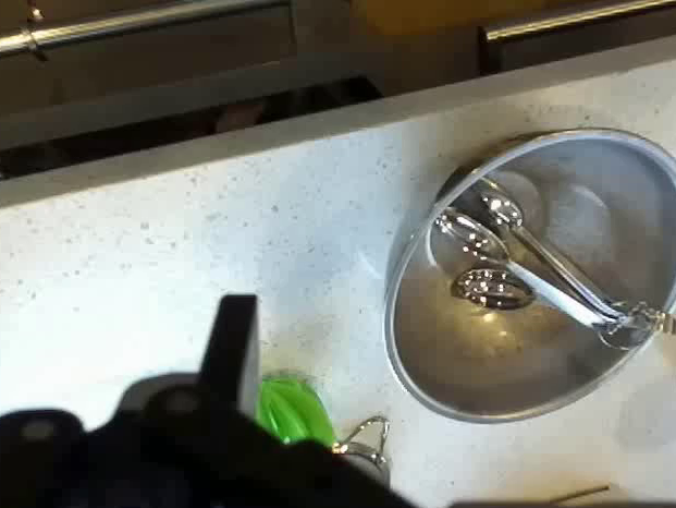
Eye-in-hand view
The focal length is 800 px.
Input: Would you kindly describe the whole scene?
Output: The view looks down on a pale, speckled countertop with a round metal container holding shiny metal tongs. A dark gripper reaches in from the lower left, close to a bright green object and a small shiny metal piece. Beyond the counter's edge are dark surfaces with metallic bars that look like handles.
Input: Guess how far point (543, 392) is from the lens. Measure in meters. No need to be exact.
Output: approx. 0.52m
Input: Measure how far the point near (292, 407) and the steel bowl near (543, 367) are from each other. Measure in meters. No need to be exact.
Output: approx. 0.17m
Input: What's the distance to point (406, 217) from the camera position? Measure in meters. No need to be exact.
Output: approx. 0.49m
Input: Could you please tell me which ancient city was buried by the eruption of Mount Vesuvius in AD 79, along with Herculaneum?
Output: Pompeii
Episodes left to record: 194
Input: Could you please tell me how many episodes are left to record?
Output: 194 episodes
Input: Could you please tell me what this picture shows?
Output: A metal bowl with shiny tongs resting in it sits on a speckled white counter, with a bright green object and part of a dark gripper nearby.
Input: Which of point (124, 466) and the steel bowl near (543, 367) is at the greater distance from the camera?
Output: the steel bowl near (543, 367)
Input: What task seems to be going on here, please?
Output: Possibly handling kitchen items on a counter
